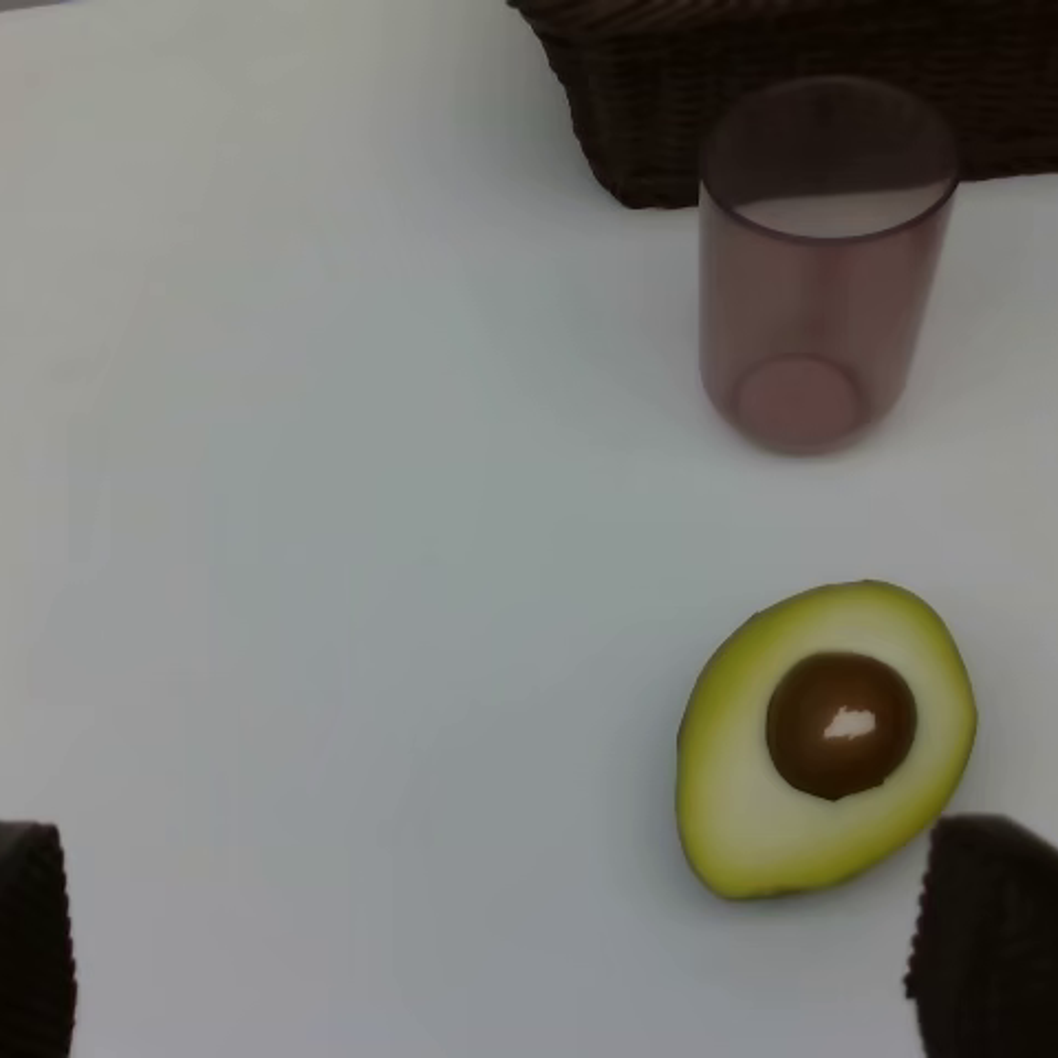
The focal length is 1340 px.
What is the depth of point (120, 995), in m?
0.319
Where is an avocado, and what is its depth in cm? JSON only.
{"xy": [827, 737], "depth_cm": 28.9}
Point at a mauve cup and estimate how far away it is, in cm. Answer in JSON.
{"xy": [827, 170], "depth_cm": 32.6}
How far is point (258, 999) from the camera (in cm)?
31.5
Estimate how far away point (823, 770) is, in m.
0.288
